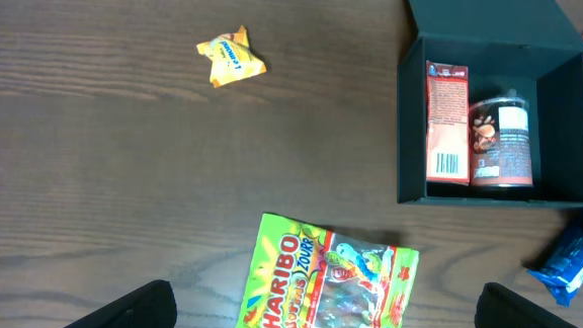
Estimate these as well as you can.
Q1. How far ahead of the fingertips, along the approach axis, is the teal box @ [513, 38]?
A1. 335 millimetres

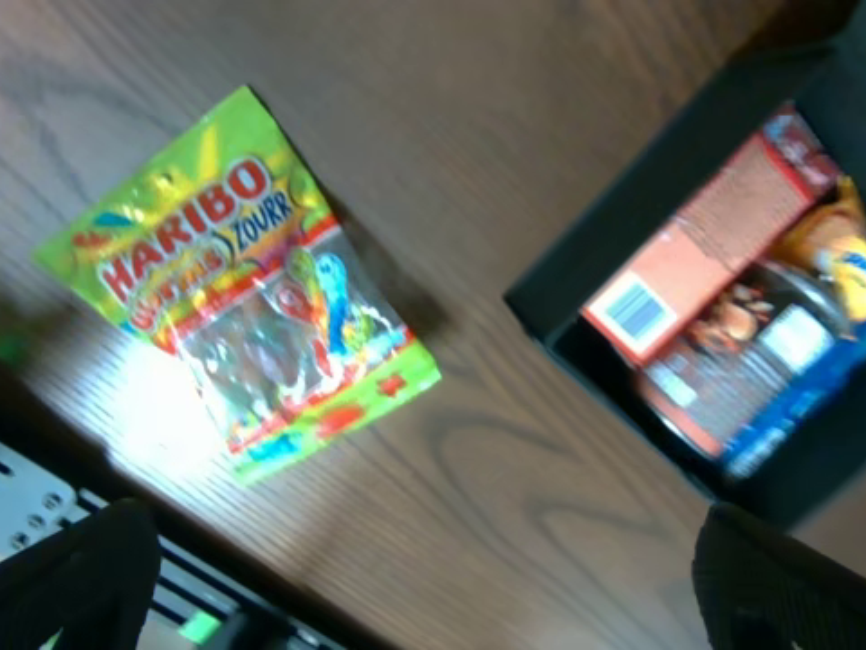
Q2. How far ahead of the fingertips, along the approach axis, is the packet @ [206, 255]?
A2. 223 millimetres

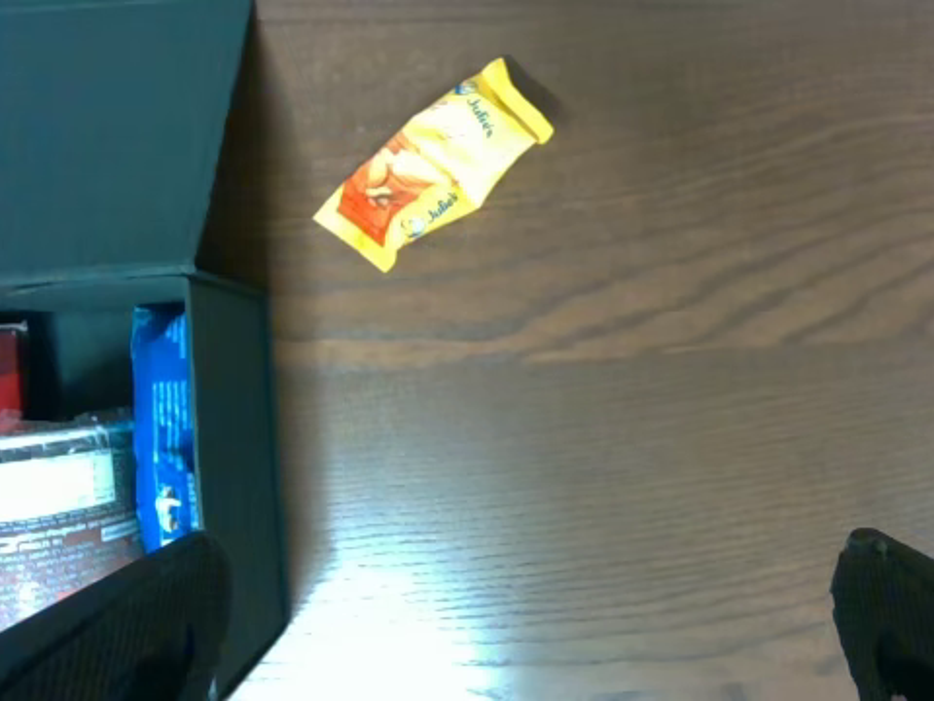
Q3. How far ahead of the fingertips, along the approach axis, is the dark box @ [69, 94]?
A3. 264 millimetres

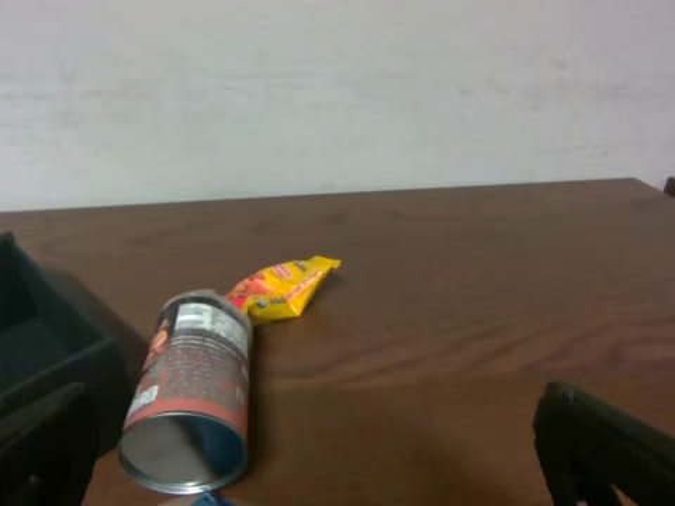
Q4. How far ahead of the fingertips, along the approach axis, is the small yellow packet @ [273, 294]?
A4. 255 millimetres

